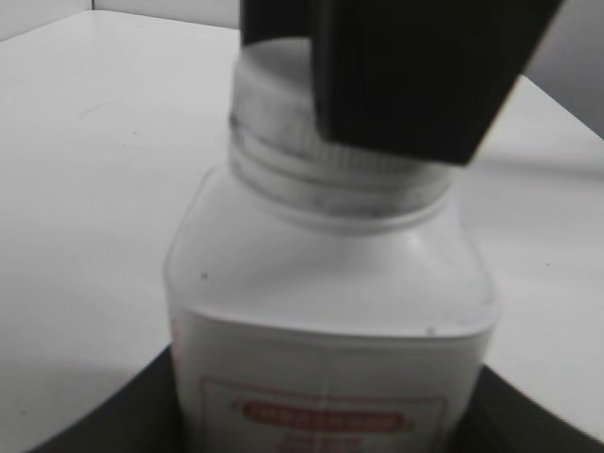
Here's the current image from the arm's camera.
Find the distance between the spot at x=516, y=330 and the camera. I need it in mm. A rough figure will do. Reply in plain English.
The spot at x=516, y=330 sits about 210 mm away.
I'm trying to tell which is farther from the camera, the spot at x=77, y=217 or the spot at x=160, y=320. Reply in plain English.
The spot at x=77, y=217 is the more distant one.
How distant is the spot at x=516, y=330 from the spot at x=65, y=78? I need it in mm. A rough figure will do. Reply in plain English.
Around 396 mm, point to point.
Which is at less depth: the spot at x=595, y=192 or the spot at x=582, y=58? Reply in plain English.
The spot at x=595, y=192 sits closer.
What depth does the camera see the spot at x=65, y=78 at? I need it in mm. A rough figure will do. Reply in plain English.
Roughly 405 mm from the viewpoint.
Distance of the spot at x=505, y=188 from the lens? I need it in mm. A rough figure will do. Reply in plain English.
Around 330 mm.
